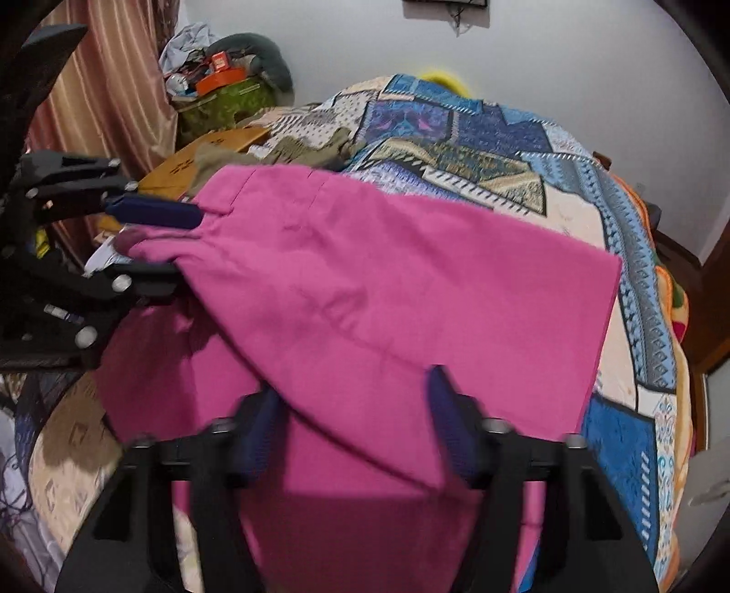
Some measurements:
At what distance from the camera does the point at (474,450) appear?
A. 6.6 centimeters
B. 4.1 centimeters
A.
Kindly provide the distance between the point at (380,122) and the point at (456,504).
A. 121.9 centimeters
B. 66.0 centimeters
B.
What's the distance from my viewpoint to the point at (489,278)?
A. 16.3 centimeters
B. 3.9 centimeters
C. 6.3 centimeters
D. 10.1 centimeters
A.
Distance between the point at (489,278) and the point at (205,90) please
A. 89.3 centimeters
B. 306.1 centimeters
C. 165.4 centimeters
C.
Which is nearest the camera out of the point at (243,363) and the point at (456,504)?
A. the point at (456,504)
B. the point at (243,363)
A.
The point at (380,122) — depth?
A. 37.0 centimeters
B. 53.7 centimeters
B.
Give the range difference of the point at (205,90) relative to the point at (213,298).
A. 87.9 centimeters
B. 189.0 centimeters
A.
